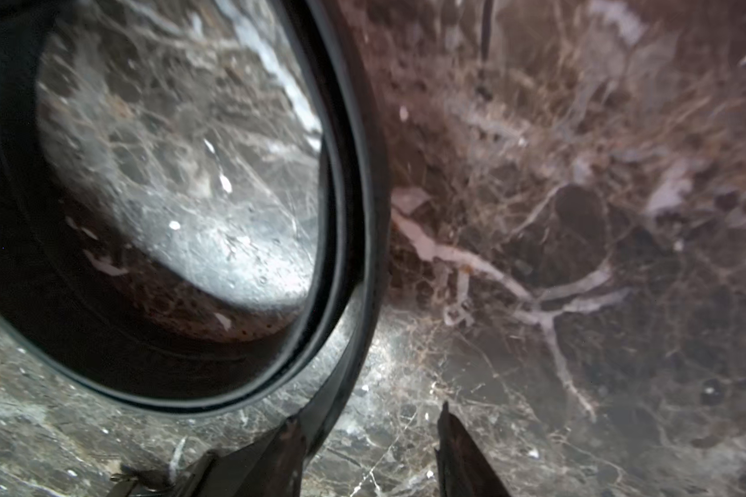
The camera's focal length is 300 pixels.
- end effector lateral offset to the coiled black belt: Left: 0.13 m
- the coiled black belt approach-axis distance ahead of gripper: 0.04 m
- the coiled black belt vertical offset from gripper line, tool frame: Up: 0.04 m
